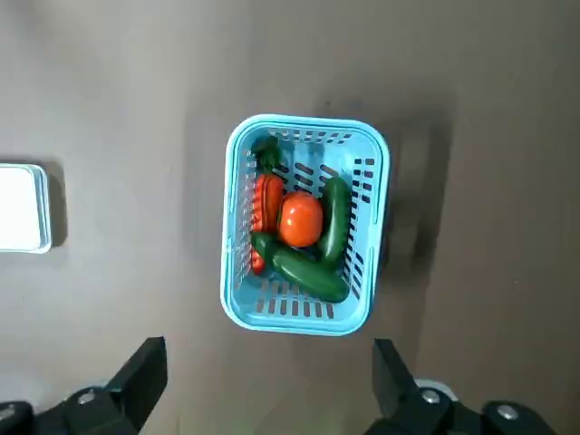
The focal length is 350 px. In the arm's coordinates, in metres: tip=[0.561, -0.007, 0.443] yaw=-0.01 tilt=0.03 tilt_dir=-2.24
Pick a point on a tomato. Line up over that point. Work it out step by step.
Tomato: at (301, 219)
Where the gripper would land: (291, 221)
Gap right in the picture ≈ 0.015 m
Gap up in the picture ≈ 0.002 m
Picture right, in the arm's axes = (cos(yaw), sin(yaw)) = (cos(-0.01), sin(-0.01)) = (1.000, -0.010)
Picture up, in the arm's axes = (-sin(yaw), cos(yaw)) = (0.010, 1.000)
Move = gap right · picture right + gap up · picture up = 0.015 · (1.000, -0.010) + 0.002 · (0.010, 1.000) = (0.015, 0.002) m
New position = tip + move = (0.561, -0.007) + (0.015, 0.002) = (0.576, -0.005) m
Length of the move = √(0.015² + 0.002²) = 0.015 m
Lined up before the move (within 0.02 m)? 0.015 < 0.02, so yes
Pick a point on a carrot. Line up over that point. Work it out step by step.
Carrot: at (265, 207)
Where the gripper would land: (291, 221)
Gap right in the picture ≈ -0.041 m
Gap up in the picture ≈ 0.016 m
Picture right, in the arm's axes = (cos(yaw), sin(yaw)) = (cos(-0.01), sin(-0.01)) = (1.000, -0.010)
Picture up, in the arm's axes = (-sin(yaw), cos(yaw)) = (0.010, 1.000)
Move = gap right · picture right + gap up · picture up = -0.041 · (1.000, -0.010) + 0.016 · (0.010, 1.000) = (-0.041, 0.016) m
New position = tip + move = (0.561, -0.007) + (-0.041, 0.016) = (0.520, 0.009) m
Length of the move = √((-0.041)² + 0.016²) = 0.044 m
Lined up before the move (within 0.02 m)? 0.044 ≥ 0.02, so no
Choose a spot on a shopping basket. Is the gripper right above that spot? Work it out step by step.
Shopping basket: at (237, 314)
Where the gripper would land: (291, 221)
Gap right in the picture ≈ -0.070 m
Gap up in the picture ≈ -0.115 m
Picture right, in the arm's axes = (cos(yaw), sin(yaw)) = (cos(-0.01), sin(-0.01)) = (1.000, -0.010)
Picture up, in the arm's axes = (-sin(yaw), cos(yaw)) = (0.010, 1.000)
Move = gap right · picture right + gap up · picture up = -0.070 · (1.000, -0.010) + (-0.115) · (0.010, 1.000) = (-0.071, -0.114) m
New position = tip + move = (0.561, -0.007) + (-0.071, -0.114) = (0.490, -0.121) m
Length of the move = √((-0.071)² + (-0.114)²) = 0.134 m
Lined up (within 0.02 m)? 0.134 ≥ 0.02, so no
